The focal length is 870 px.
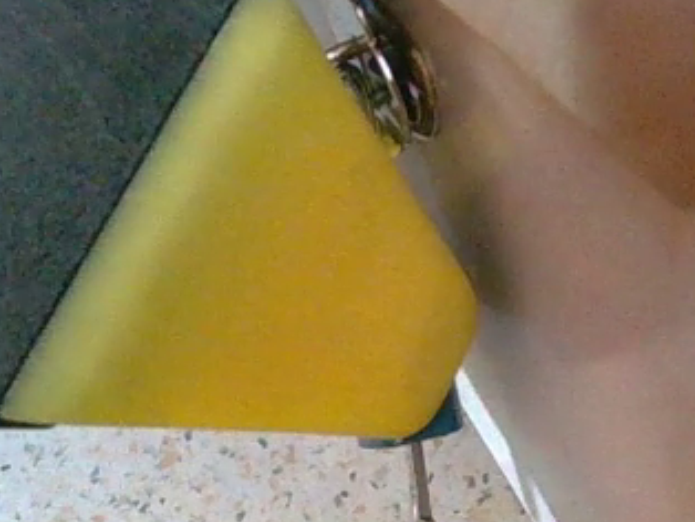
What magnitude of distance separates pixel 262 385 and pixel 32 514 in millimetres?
163

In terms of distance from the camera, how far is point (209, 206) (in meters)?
0.058

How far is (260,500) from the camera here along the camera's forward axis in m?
0.189

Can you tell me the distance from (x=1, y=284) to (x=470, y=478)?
0.447 ft

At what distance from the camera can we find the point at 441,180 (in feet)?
0.311

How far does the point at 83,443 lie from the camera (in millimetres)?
213

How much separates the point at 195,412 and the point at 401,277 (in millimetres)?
20

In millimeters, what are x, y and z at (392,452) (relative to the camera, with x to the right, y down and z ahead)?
(10, 41, 185)

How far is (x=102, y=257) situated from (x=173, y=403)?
11 mm

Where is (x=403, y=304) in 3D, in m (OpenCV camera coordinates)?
(0.005, 0.004, 0.073)

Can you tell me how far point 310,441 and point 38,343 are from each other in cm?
14.2

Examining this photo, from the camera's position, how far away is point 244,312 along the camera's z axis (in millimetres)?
62

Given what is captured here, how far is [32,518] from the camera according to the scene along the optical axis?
20.6 cm

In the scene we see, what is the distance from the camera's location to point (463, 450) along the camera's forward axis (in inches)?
7.07

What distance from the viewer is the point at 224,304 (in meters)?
0.061

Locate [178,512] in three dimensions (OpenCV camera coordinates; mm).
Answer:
(-37, 55, 194)

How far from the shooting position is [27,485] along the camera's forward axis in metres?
0.212
